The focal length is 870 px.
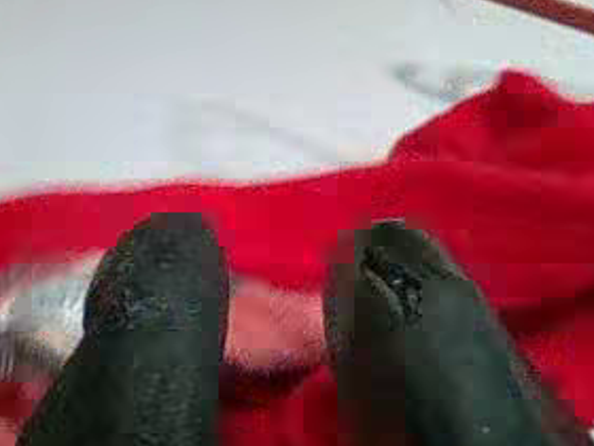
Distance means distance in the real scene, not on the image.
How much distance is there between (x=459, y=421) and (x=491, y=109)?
218mm

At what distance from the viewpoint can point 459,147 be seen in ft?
0.879

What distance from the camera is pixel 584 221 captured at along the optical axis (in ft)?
0.657

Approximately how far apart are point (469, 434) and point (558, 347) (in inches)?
5.43

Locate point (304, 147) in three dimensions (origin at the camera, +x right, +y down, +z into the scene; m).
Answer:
(0.002, -0.031, 0.351)

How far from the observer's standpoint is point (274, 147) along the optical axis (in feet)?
1.154

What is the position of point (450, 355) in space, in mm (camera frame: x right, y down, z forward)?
(12, 10, 70)

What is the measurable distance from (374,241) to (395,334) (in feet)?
0.052

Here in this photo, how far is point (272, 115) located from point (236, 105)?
1.9 centimetres

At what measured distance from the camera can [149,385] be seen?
0.219 ft

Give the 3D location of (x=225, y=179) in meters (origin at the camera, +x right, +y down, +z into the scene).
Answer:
(-0.028, -0.017, 0.334)

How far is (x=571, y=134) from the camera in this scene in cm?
25.1

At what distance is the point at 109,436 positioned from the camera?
63mm

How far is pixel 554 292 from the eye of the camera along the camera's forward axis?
0.195m

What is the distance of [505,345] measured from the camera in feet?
0.241

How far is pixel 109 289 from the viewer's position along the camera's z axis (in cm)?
8.0
